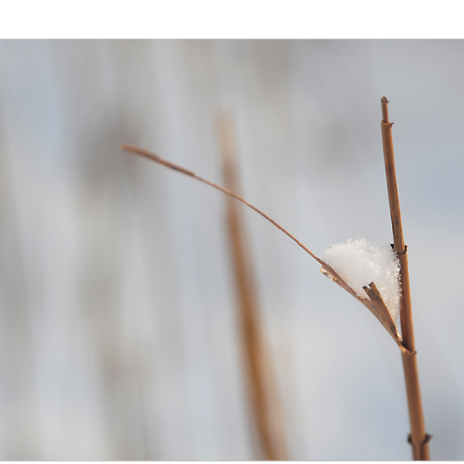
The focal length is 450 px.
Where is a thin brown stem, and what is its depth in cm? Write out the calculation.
Location: (406, 303)
Opposite edges: (385, 97), (421, 460)
Apparent size = √((421 − 385)² + (460 − 97)²) = 365 px
Physical size ≈ 12.0 cm
Depth = focal length × physical size / apparent size = 450 × 12.0 / 365 = 14.8 cm
